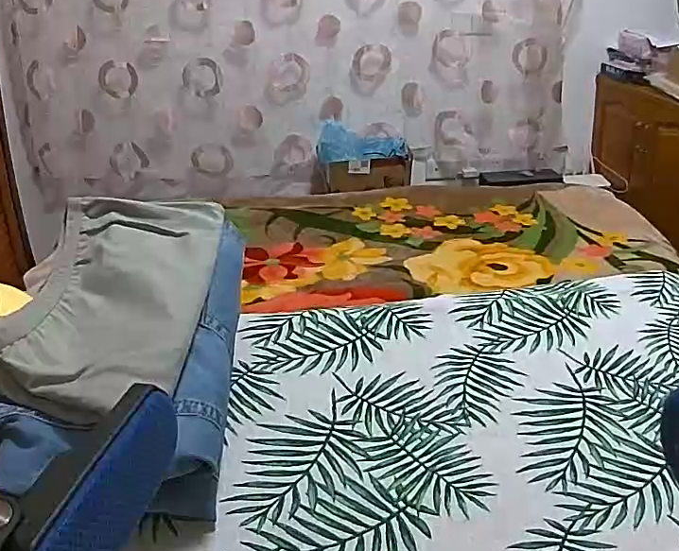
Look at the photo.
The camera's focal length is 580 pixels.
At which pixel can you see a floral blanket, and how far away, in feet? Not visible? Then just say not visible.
(x=432, y=247), 4.3 ft
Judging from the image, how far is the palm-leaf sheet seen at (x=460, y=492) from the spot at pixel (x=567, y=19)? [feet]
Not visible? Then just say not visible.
I'd say 7.2 ft.
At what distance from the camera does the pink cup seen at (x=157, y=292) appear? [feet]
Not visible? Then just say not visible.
not visible
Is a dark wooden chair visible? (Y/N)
N
